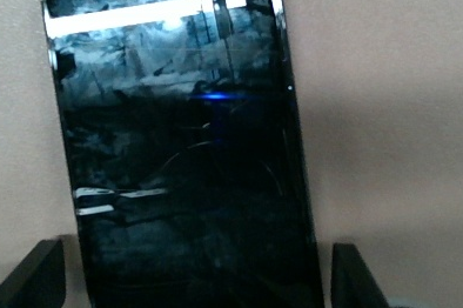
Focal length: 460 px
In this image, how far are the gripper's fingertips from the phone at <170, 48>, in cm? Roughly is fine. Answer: Approximately 8 centimeters
